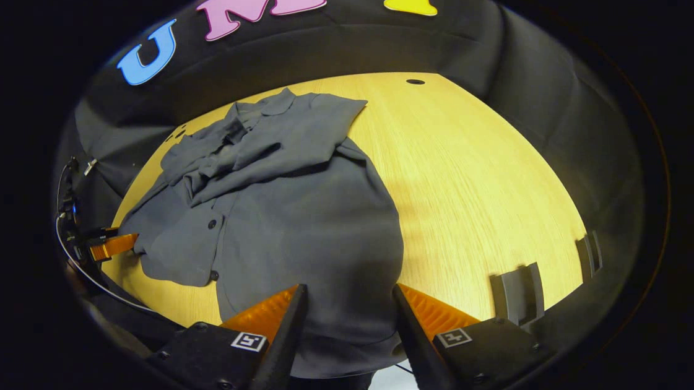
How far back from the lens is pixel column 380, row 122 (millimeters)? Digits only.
325

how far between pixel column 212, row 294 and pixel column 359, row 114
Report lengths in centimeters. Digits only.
40

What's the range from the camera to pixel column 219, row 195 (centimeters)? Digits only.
25

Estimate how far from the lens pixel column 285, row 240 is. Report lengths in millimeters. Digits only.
187

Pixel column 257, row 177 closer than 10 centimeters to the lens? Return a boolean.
false

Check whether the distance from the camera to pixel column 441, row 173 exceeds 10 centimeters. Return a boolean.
true

